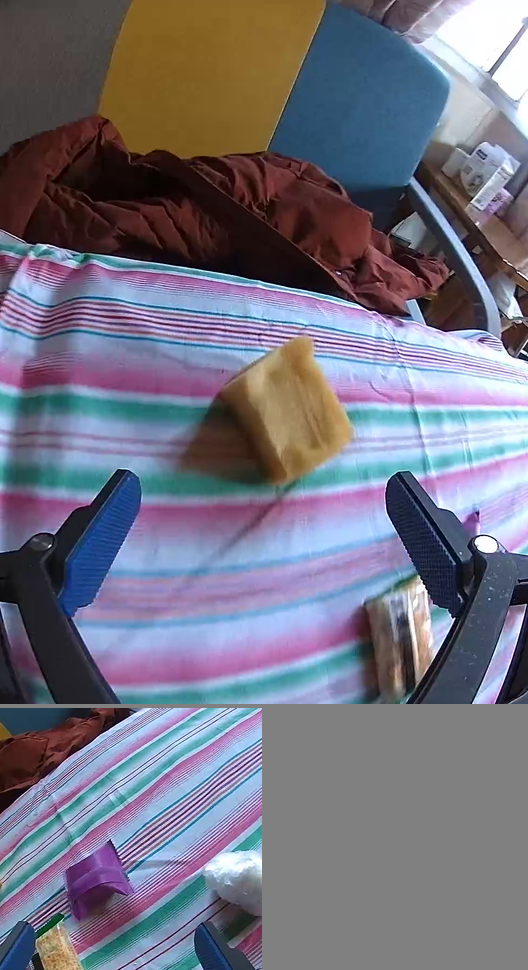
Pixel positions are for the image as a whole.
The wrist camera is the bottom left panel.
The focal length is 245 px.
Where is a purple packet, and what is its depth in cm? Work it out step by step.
Pixel: (98, 879)
Opposite edges: (67, 897), (122, 865)
Span in pixels = sqrt((122 - 67)**2 + (897 - 865)**2) = 64 px
Actual span ~ 5.6 cm
Depth = focal length * actual span / span in pixels = 245 * 5.6 / 64 = 21.4 cm
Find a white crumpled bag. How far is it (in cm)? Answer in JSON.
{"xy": [251, 883], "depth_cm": 13.9}
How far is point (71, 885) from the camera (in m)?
0.215
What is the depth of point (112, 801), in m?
0.275
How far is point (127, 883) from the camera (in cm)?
20.4
